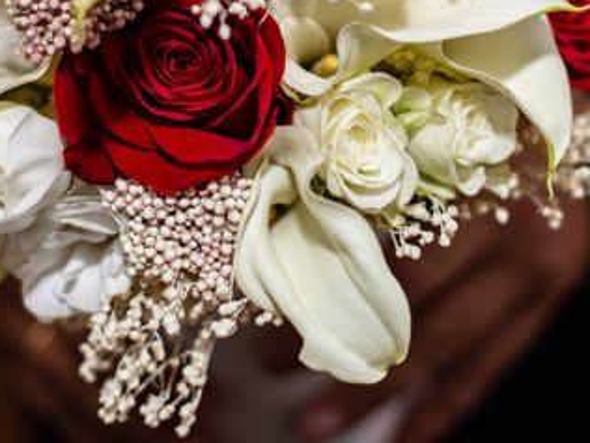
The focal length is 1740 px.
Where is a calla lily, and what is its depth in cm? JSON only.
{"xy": [443, 30], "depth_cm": 52.3}
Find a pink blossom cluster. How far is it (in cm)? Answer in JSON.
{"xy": [56, 8], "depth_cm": 49.8}
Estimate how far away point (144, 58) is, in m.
0.513
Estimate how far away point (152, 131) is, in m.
0.512
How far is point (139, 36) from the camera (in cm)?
51.5
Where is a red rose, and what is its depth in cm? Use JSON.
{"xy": [170, 98], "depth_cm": 50.9}
